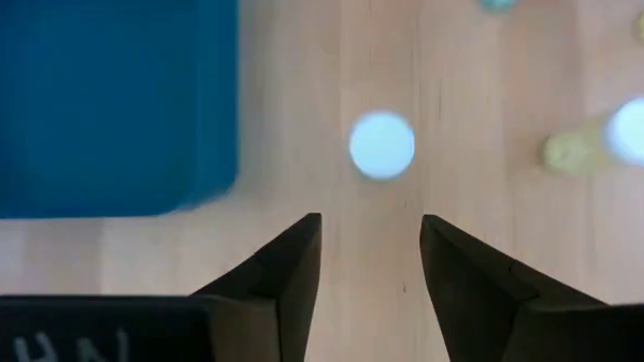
Are my fingertips within 0.4 m of the blue bin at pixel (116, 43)? (Y/N) Answer: Y
How far is the white cap at pixel (382, 138) displaced sideways from the gripper fingers, in m? Answer: Right by 0.006 m
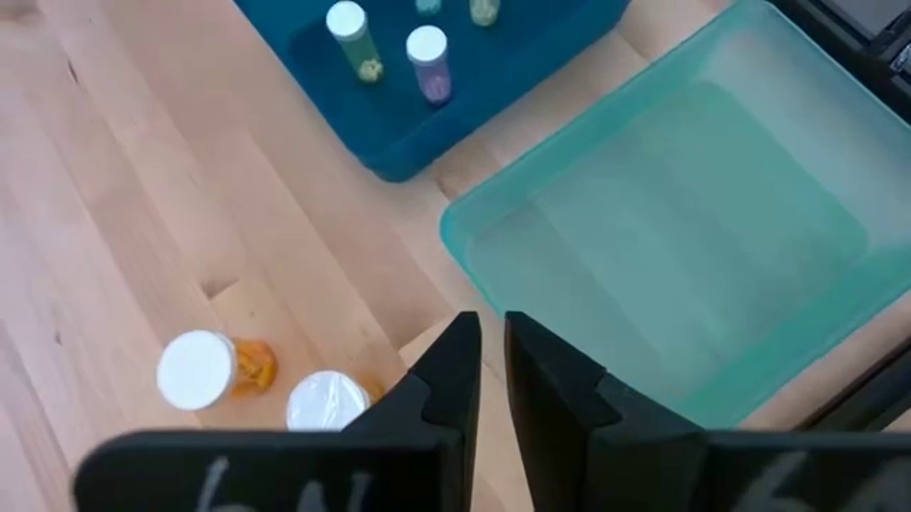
Are my fingertips within 0.09 m of the white cap at pixel (197, 363)? (Y/N) Answer: N
